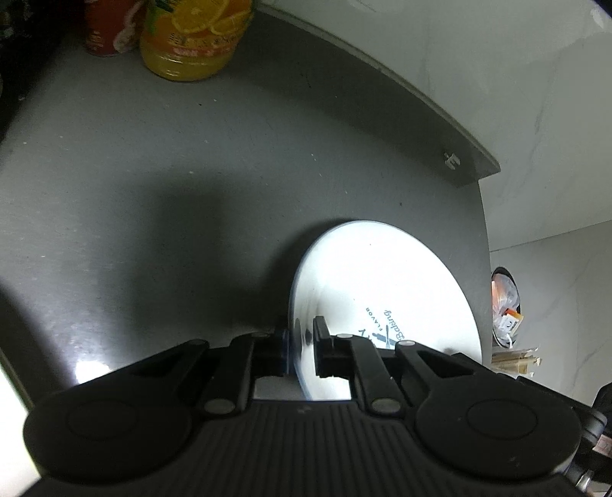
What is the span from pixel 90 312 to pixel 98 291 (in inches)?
0.51

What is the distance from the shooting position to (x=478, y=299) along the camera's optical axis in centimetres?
32.3

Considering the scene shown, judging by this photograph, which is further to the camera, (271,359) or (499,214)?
(499,214)

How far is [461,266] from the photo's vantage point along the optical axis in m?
0.310

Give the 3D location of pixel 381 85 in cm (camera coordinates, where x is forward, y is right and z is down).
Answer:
(24.8, 8.1, -17.5)

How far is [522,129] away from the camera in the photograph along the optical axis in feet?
0.895

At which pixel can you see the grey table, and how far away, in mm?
[191, 172], 169 mm

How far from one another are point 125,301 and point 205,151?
110 millimetres

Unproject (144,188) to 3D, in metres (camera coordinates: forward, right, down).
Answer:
(0.151, -0.098, -0.041)

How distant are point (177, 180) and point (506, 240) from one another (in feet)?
2.921

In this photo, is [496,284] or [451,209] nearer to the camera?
[451,209]

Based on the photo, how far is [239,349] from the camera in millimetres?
90

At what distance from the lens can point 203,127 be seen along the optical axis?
0.583 ft

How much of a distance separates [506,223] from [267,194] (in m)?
0.669

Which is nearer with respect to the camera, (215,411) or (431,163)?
(215,411)

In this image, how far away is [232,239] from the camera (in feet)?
0.578

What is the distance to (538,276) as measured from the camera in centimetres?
65.7

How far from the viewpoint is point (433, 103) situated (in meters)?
0.273
